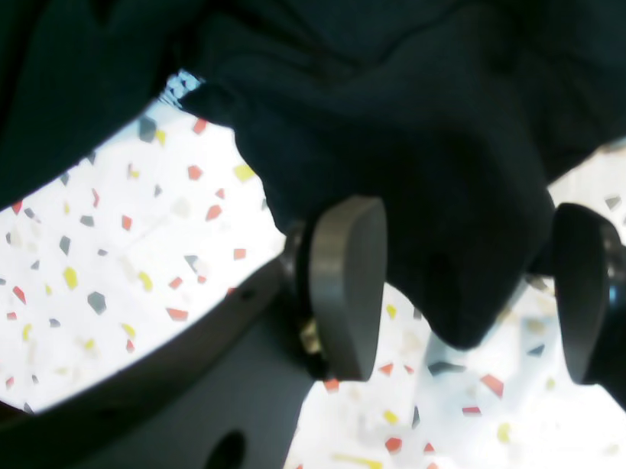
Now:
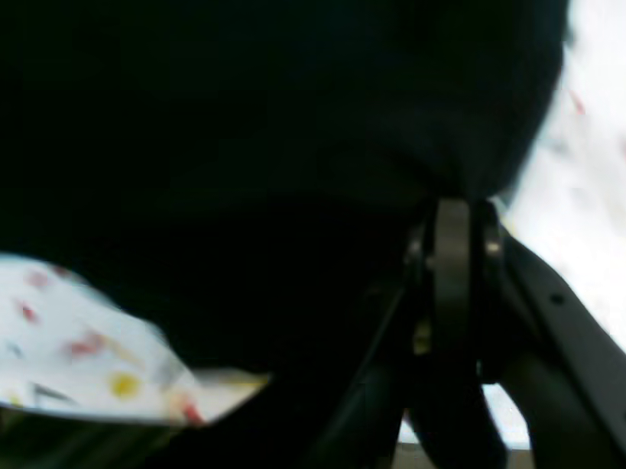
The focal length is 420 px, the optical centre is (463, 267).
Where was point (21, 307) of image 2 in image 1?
hidden
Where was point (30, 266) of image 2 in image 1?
hidden
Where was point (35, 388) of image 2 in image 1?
hidden
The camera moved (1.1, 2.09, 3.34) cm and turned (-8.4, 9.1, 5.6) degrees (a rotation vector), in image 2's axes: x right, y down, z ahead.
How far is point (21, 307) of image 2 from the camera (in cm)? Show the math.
In image 1: hidden, so can't triangulate
Depth ≈ 19.0 cm
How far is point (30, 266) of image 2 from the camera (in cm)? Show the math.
In image 1: hidden, so can't triangulate
Depth ≈ 18.5 cm
